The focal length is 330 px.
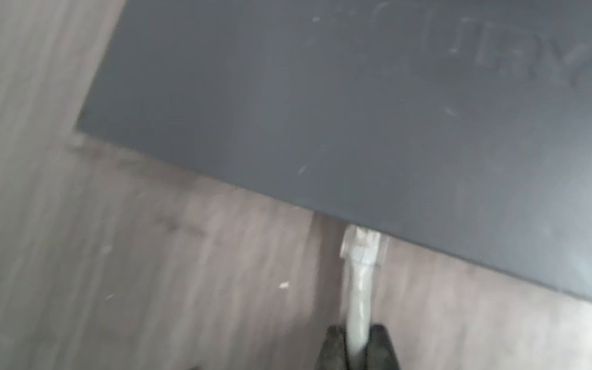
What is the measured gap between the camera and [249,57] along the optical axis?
0.102 meters

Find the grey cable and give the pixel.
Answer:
[359, 289]

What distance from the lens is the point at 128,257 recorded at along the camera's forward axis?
0.415 feet

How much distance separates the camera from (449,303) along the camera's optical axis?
3.75 inches

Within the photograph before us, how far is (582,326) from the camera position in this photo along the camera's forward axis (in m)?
0.085

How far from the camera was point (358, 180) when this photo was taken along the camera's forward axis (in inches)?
3.48

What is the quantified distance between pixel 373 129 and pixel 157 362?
0.321 feet

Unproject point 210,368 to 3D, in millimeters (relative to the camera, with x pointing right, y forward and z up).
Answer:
(-25, 114, -53)

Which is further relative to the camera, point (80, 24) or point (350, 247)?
point (80, 24)

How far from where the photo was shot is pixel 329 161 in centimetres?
9.1

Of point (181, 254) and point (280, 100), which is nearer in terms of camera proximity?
point (280, 100)

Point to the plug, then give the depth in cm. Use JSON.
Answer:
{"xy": [363, 245], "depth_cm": 9.2}

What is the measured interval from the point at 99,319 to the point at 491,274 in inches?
5.04

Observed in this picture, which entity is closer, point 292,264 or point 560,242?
point 560,242

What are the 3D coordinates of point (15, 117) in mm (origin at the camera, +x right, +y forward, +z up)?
(-105, 147, 25)

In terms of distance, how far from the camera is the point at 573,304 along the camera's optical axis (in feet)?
0.282

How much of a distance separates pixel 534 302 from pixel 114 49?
14.7cm

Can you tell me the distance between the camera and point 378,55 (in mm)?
91

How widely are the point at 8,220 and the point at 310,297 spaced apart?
11.5 centimetres
